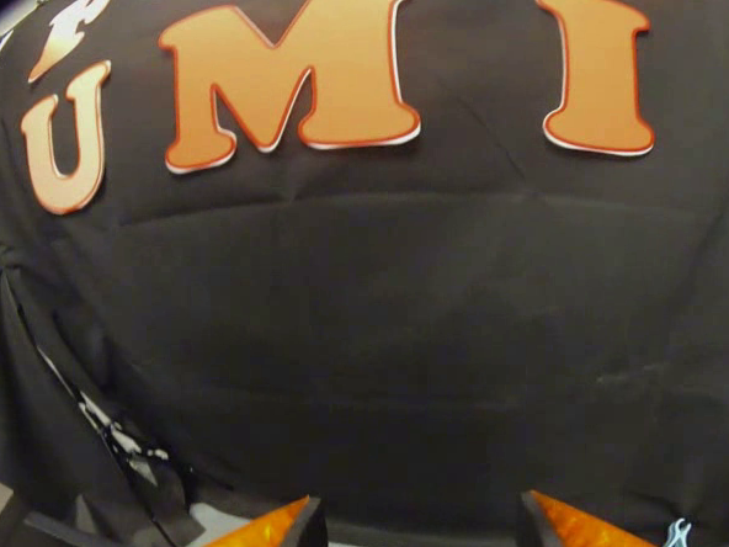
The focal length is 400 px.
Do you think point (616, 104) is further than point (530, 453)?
No

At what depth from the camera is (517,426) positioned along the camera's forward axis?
0.62m

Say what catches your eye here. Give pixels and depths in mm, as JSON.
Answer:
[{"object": "booth wall", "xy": [419, 359], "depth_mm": 612}]

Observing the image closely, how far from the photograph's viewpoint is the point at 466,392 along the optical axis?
617mm

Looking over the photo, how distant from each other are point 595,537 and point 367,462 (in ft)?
2.39

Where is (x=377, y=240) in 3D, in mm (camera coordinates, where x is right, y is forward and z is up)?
(17, 560, 53)

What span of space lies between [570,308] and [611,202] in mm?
190

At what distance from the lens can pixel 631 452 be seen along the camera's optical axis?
597 mm

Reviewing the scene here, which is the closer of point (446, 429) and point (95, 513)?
point (446, 429)

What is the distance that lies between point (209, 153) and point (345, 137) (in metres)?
0.20

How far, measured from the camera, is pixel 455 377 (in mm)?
612

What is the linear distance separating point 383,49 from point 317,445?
794 millimetres

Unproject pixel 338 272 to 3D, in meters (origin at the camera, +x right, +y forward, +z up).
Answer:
(-0.039, 0.590, 0.002)

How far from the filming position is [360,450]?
2.343 feet

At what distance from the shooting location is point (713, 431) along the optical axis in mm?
515

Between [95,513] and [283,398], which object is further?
[95,513]

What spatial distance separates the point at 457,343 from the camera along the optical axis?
590 mm

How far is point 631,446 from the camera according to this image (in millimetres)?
592
